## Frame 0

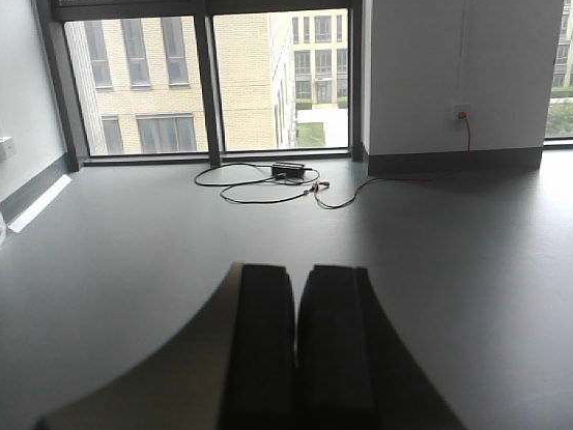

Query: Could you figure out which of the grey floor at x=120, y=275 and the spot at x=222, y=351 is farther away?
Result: the grey floor at x=120, y=275
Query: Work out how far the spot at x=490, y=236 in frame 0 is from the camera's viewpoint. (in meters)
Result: approximately 2.07 m
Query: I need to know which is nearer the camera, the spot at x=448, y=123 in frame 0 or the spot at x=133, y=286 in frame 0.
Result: the spot at x=133, y=286 in frame 0
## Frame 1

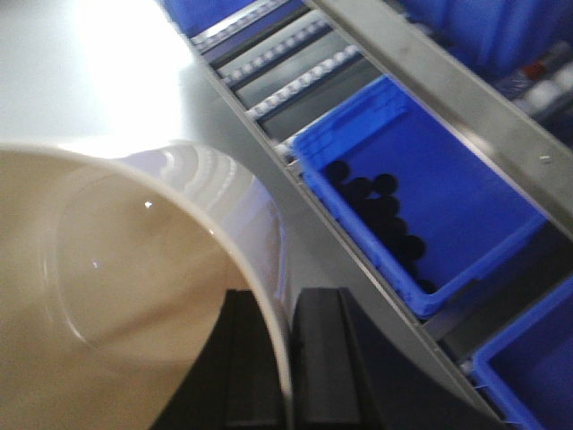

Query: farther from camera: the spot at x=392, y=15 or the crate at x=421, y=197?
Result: the crate at x=421, y=197
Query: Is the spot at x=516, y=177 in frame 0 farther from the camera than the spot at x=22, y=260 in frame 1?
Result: yes
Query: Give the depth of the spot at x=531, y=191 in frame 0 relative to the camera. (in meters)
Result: approximately 2.44 m
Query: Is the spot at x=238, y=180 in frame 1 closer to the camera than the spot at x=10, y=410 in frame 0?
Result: yes
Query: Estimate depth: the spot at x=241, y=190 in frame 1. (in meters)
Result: approximately 0.11 m
